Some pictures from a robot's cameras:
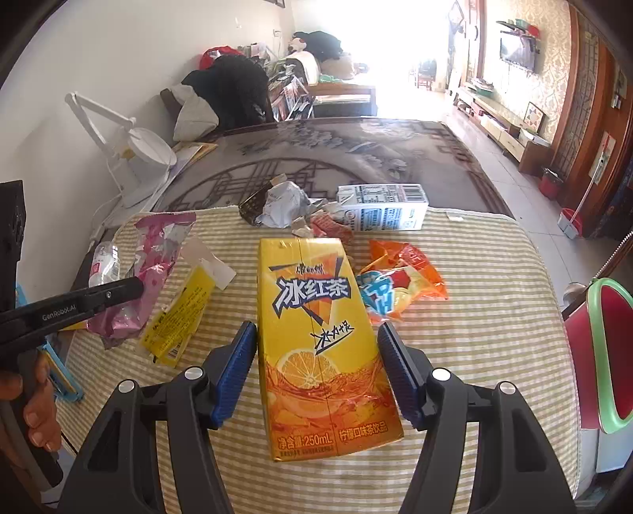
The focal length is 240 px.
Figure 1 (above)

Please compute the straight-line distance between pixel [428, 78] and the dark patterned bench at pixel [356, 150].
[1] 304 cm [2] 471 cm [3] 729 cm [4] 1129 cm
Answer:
2
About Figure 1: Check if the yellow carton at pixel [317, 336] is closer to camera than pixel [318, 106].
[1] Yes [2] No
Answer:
1
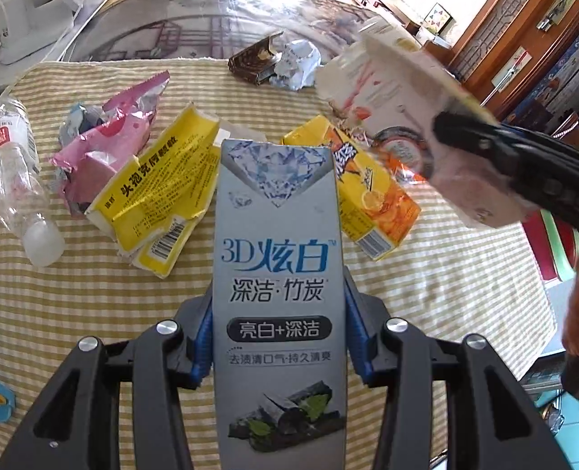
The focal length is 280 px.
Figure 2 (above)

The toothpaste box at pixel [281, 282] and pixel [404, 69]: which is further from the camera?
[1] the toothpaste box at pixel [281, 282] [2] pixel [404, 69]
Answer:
2
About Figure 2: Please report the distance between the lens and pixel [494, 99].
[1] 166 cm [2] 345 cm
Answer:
1
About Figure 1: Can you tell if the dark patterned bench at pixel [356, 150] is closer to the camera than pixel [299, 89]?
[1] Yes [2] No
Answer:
1
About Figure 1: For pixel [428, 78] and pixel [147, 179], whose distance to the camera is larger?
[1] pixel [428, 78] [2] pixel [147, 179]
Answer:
1
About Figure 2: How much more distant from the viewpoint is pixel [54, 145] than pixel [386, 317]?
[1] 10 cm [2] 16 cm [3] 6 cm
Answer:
1
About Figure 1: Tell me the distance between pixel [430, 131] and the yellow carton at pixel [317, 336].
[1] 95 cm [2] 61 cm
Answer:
2
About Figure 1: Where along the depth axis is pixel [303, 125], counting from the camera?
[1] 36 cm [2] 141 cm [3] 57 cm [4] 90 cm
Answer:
3
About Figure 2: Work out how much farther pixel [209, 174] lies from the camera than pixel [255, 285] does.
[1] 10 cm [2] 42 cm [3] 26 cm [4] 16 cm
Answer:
1
